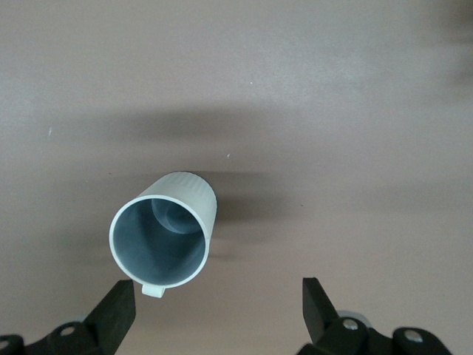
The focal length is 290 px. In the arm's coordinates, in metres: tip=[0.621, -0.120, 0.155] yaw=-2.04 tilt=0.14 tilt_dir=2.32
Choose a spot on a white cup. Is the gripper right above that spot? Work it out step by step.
White cup: at (161, 229)
Where the gripper would land: (234, 196)
Offset right in the picture ≈ -0.083 m
Offset up in the picture ≈ -0.036 m
Picture right, in the arm's axes = (cos(yaw), sin(yaw)) = (cos(-2.04), sin(-2.04)) = (-0.452, -0.892)
Picture up, in the arm's axes = (-sin(yaw), cos(yaw)) = (0.892, -0.452)
Move = offset right × picture right + offset up × picture up = -0.083 × (-0.452, -0.892) + (-0.036) × (0.892, -0.452) = (0.005, 0.090) m
Goal = tip + move = (0.621, -0.120) + (0.005, 0.090) = (0.626, -0.030) m
Distance to move = √(0.005² + 0.090²) = 0.090 m
Lined up (within 0.02 m)? 0.090 ≥ 0.02, so no
